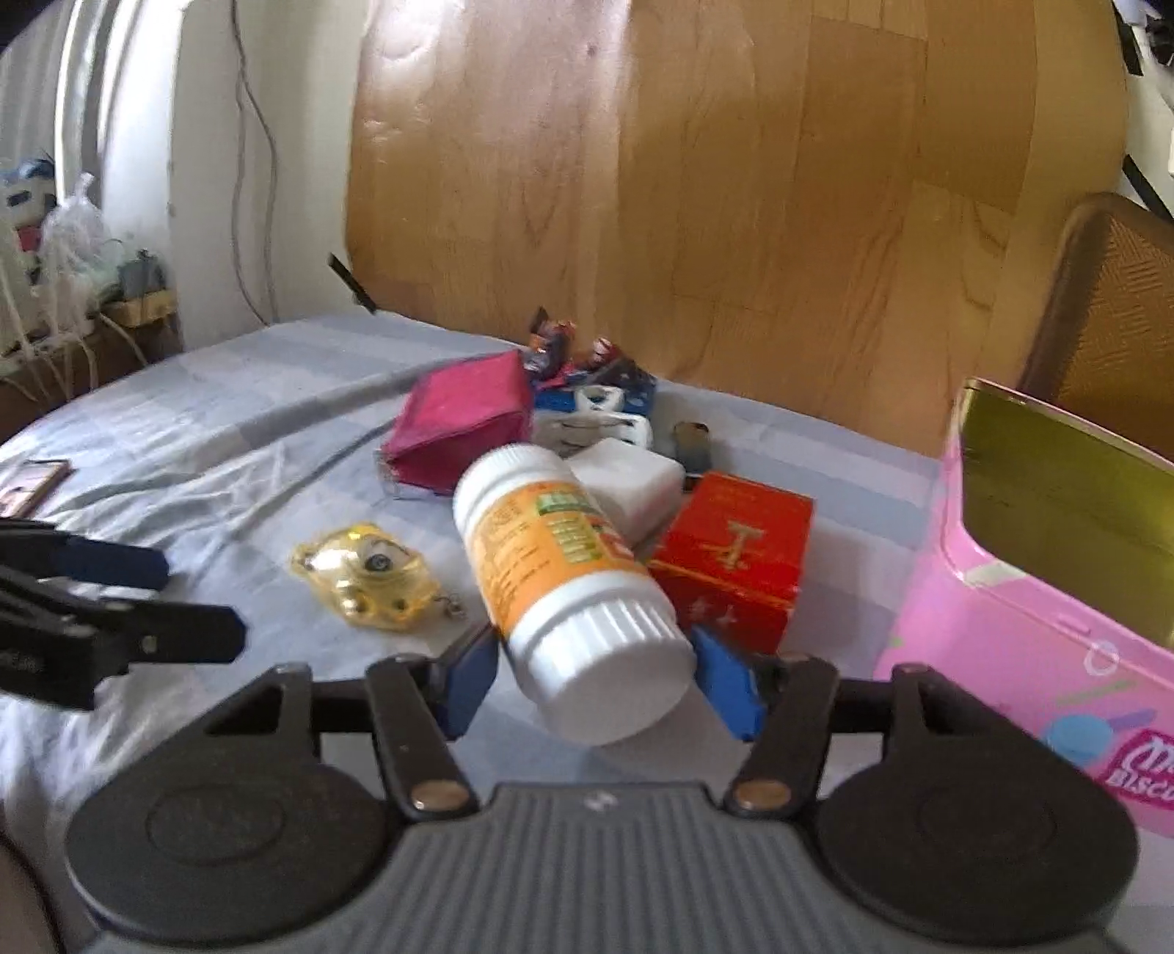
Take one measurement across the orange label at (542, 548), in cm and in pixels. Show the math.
Physical size ≈ 4.0 cm
Edge pixels: (477, 578), (606, 519)
Apparent size = √((606 - 477)² + (578 - 519)²) = 142 px
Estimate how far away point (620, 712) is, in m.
0.124
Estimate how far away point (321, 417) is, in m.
0.333
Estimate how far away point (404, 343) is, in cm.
49.6
